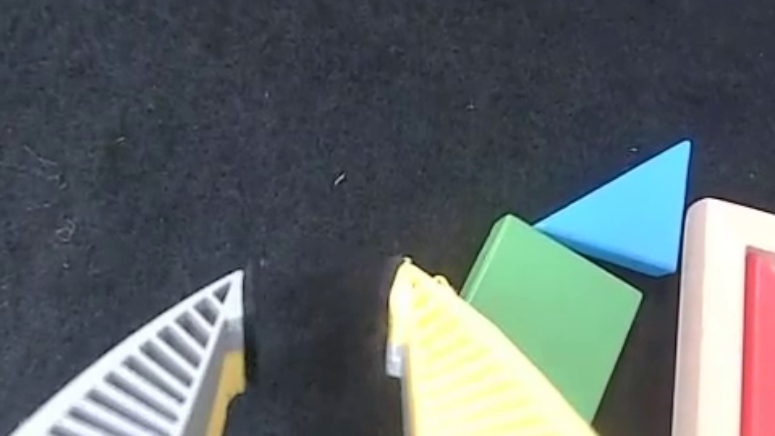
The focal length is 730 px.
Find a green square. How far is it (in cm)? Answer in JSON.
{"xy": [554, 312], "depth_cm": 15.8}
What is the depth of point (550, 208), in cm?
17.8
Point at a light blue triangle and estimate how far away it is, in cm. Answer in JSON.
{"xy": [625, 216], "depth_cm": 17.2}
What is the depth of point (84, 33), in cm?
17.8
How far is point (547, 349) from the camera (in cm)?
15.6
